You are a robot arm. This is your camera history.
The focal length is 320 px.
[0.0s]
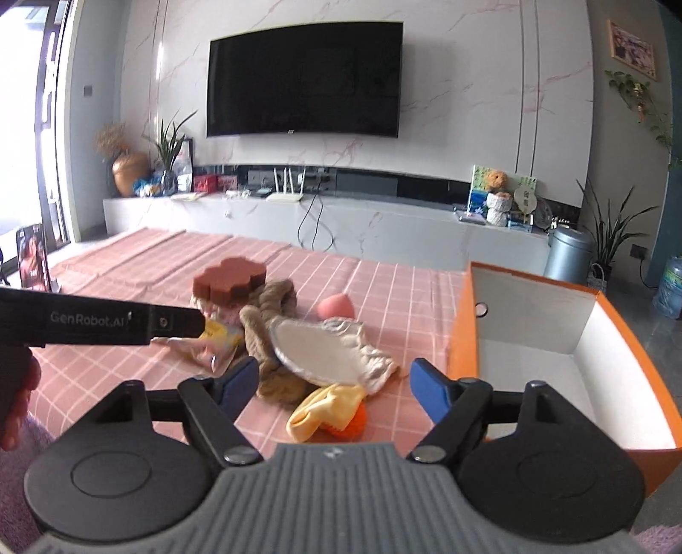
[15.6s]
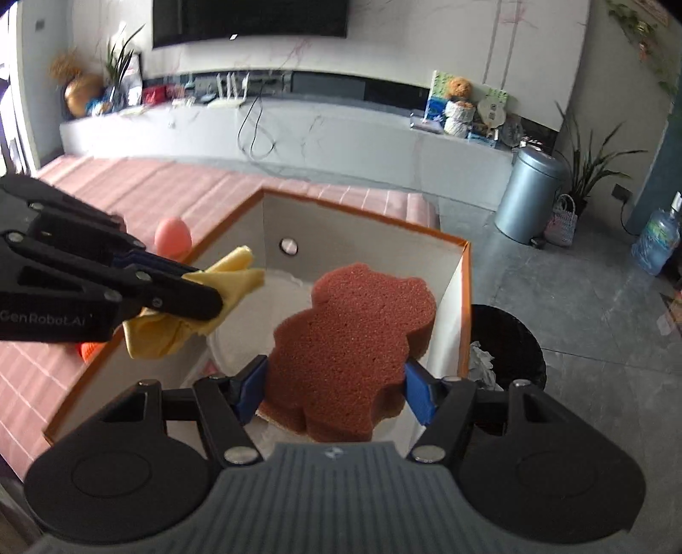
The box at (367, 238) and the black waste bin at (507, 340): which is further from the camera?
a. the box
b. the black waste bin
b.

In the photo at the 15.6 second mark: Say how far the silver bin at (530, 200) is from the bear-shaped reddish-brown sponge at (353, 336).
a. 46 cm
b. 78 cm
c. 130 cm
c.

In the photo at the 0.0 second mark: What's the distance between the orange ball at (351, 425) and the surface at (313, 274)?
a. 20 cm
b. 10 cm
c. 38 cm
c.

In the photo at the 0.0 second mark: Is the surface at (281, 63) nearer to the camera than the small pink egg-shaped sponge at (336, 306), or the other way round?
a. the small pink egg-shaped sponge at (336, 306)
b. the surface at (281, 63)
a.

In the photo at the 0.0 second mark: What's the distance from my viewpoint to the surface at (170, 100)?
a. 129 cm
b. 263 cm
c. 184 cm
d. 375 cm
c.

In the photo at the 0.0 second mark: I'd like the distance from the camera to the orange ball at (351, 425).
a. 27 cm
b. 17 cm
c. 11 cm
a.

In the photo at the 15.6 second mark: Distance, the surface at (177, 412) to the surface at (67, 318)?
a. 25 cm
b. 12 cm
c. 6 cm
c.

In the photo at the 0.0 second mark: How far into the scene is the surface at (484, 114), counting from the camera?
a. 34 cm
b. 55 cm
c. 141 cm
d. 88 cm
c.

